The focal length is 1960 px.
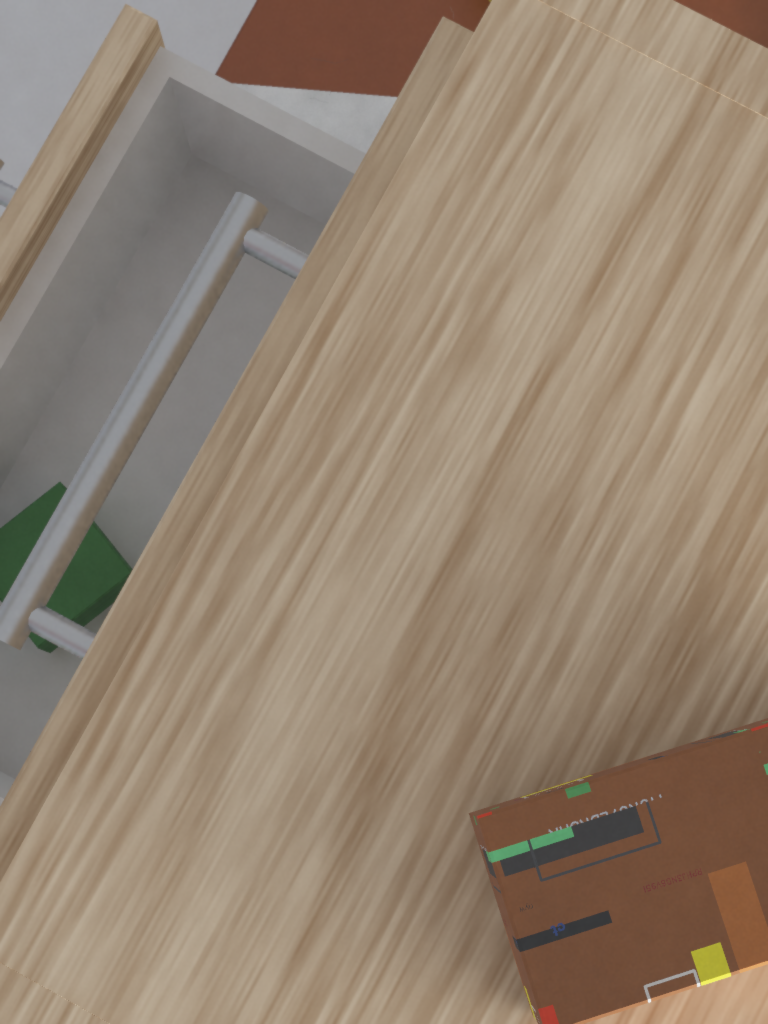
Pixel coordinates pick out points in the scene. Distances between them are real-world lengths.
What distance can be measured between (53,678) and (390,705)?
273 millimetres

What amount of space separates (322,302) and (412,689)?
0.105 metres

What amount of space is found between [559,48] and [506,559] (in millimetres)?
131

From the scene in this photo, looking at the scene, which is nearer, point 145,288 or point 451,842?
point 451,842

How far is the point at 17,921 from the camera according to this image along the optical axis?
0.467 m

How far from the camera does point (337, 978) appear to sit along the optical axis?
0.465 metres

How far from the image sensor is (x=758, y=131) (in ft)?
1.621

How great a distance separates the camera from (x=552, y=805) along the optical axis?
0.432 meters

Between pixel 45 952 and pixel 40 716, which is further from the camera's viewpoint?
pixel 40 716

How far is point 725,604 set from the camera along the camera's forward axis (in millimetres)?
478

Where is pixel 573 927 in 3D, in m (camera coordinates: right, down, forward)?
(0.041, 0.091, 0.428)

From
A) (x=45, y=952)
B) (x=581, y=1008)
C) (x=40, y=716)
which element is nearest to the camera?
(x=581, y=1008)

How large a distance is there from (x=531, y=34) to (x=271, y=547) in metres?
0.146

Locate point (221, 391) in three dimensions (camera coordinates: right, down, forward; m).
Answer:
(-0.061, -0.045, 0.733)

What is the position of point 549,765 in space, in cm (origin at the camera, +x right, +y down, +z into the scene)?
(4.0, 6.1, 47.2)

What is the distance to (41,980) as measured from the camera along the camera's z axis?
0.465 metres

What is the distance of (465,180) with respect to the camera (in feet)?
1.614

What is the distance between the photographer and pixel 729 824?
1.415 ft

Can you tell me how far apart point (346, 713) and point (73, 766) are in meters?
0.067

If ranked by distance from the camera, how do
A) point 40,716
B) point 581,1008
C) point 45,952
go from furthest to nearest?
point 40,716 > point 45,952 > point 581,1008

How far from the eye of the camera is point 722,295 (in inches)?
19.22

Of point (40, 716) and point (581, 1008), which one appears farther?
point (40, 716)

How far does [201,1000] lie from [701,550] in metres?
0.162
